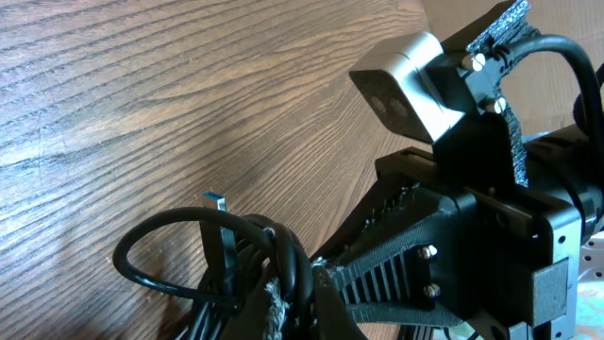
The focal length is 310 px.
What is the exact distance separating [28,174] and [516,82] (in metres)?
0.92

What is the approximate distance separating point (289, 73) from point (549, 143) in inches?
8.26

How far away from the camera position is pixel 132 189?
164 millimetres

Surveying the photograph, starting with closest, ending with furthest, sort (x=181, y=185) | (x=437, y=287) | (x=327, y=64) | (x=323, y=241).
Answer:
(x=437, y=287), (x=181, y=185), (x=323, y=241), (x=327, y=64)

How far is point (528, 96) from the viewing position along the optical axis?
74.9 centimetres

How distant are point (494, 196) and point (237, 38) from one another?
211 mm

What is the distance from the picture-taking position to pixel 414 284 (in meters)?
0.14

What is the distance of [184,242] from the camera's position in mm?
183

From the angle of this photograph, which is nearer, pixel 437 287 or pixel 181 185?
pixel 437 287

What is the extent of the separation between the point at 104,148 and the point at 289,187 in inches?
5.68

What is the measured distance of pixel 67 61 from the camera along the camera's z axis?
149 mm

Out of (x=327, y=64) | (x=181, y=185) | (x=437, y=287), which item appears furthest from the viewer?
(x=327, y=64)

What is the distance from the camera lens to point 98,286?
14.5 cm

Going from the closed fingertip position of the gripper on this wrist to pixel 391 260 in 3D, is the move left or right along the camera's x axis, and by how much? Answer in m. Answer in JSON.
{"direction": "right", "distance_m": 0.039}

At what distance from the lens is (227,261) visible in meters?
0.14

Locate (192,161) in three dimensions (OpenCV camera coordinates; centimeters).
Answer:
(-7.0, -0.6, 19.6)

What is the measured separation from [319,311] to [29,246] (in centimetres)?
13.5

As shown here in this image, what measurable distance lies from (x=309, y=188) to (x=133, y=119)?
161 millimetres

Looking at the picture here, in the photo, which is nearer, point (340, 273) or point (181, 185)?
point (340, 273)

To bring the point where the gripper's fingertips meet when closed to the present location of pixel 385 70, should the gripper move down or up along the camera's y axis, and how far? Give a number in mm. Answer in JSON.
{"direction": "up", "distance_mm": 72}

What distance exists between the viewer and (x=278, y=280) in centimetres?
8.1

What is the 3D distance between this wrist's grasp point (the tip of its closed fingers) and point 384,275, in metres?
0.06

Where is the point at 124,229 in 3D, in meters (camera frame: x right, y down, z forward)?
(-0.093, 0.030, 0.158)

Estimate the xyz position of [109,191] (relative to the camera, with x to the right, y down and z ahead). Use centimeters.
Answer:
(-9.9, 1.0, 15.5)

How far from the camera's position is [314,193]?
11.56 inches

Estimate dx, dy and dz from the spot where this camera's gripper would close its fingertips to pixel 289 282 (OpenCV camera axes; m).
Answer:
(-0.003, -0.005, -0.015)

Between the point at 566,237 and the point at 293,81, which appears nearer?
the point at 566,237
